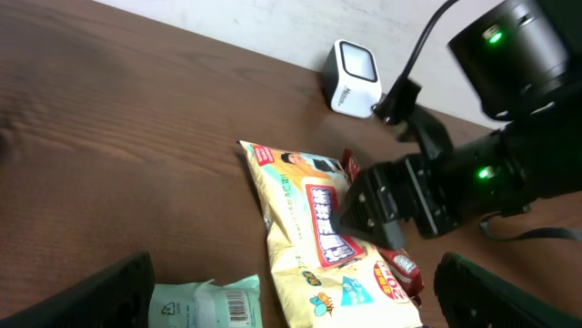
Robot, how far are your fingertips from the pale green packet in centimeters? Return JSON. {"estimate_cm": 12.8}
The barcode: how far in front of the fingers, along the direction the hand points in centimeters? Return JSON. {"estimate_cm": 7.5}
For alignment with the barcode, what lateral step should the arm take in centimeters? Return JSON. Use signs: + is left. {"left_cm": 4.0}
